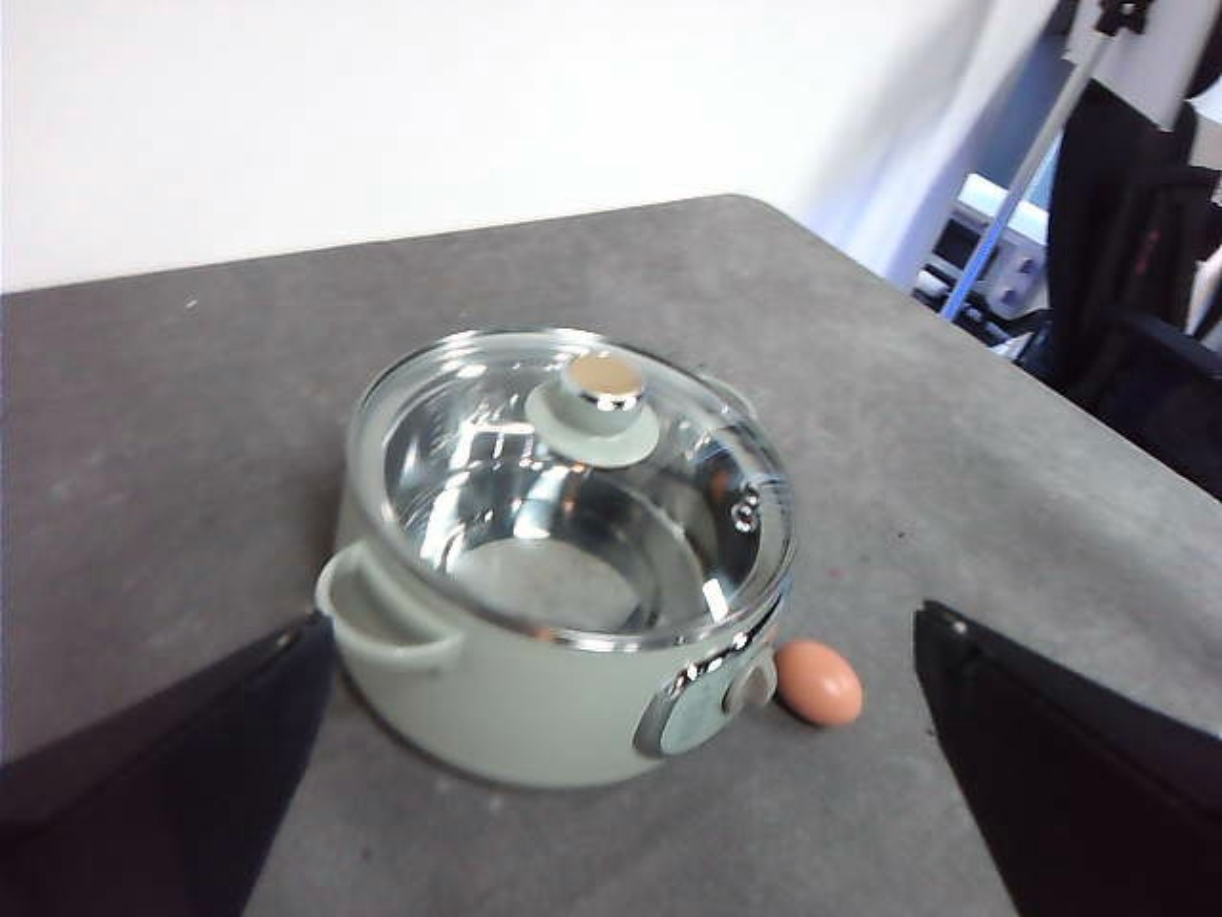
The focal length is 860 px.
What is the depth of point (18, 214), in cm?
63.7
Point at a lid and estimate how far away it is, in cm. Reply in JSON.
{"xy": [566, 482], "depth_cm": 57.4}
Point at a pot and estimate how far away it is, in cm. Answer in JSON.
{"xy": [554, 583], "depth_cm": 56.7}
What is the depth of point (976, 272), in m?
1.376
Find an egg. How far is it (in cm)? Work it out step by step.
Position in the image: (816, 679)
Endpoints: (819, 642), (819, 723)
Apparent size = 723 - 642 = 81 px
Real size ≈ 4.8 cm
Distance = focal length · real size / apparent size = 860 · 4.8 / 81 = 51.0 cm
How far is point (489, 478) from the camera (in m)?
0.552
